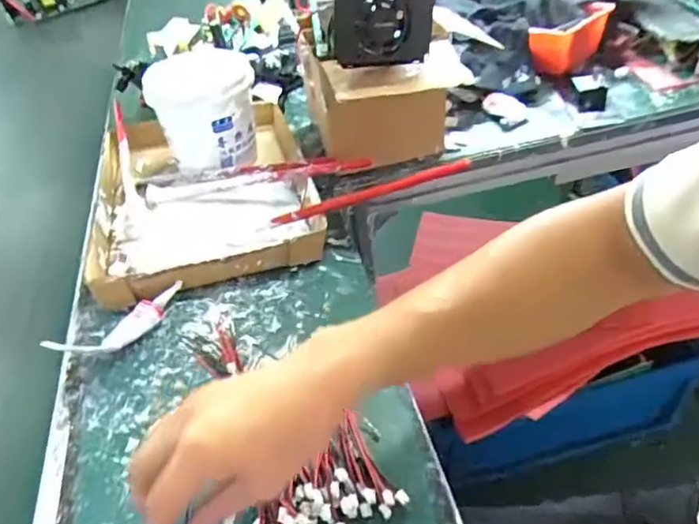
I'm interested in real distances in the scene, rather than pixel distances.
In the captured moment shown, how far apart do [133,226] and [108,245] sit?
0.034m

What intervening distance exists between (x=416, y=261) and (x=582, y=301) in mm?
755

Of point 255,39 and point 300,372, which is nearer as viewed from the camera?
point 300,372

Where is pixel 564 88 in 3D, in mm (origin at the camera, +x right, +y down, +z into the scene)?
(289, -234, 759)

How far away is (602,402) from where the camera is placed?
116.2cm

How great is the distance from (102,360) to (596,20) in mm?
728

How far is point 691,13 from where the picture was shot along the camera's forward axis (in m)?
0.737

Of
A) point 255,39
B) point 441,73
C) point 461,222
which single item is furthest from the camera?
point 461,222

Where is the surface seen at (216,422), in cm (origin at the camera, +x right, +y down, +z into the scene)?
(-7.1, 8.6, 29.8)

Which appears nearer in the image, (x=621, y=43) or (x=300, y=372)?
(x=300, y=372)

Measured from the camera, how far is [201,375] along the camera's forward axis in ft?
1.552

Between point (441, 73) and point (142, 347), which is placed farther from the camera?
point (441, 73)

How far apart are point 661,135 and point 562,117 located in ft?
0.402

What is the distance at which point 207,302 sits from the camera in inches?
21.03

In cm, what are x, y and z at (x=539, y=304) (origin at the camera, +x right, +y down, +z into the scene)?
(12.9, 2.8, 38.4)

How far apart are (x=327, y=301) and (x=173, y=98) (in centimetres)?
31.2

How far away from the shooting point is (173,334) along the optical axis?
0.506 metres

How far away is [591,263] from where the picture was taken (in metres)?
0.378

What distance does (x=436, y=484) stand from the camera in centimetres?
39.2

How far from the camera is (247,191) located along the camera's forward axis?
0.650 m

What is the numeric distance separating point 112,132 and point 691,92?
749 mm

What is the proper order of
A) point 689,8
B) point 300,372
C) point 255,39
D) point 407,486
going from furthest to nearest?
point 255,39, point 689,8, point 407,486, point 300,372

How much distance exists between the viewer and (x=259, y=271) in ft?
1.812
